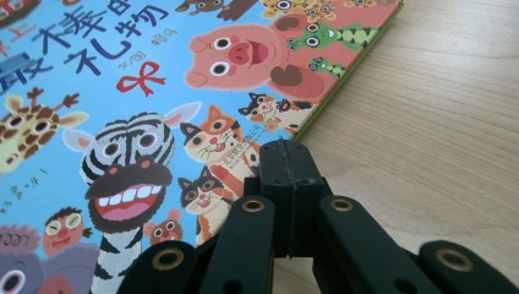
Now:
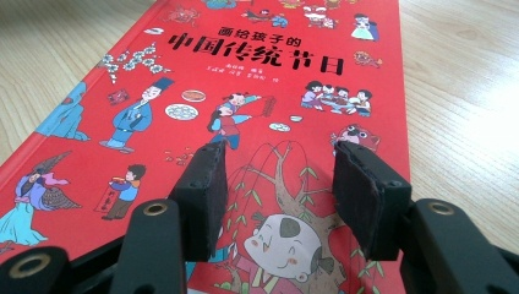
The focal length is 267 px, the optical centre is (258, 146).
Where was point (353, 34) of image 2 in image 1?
out of view
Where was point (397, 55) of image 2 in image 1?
out of view
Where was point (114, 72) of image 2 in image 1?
out of view
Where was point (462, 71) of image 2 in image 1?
out of view
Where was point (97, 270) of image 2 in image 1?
on the gripper
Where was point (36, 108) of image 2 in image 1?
out of view
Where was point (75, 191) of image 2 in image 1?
out of view
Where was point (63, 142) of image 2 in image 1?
out of view
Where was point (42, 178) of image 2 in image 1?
out of view
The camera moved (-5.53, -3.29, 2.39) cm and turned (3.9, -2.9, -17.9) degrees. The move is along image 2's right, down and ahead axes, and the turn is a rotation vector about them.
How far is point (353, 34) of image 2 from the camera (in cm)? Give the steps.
In image 1: out of view, so can't triangulate
Estimated depth ≈ 17.2 cm
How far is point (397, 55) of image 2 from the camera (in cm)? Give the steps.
In image 1: out of view, so can't triangulate
Estimated depth ≈ 16.1 cm
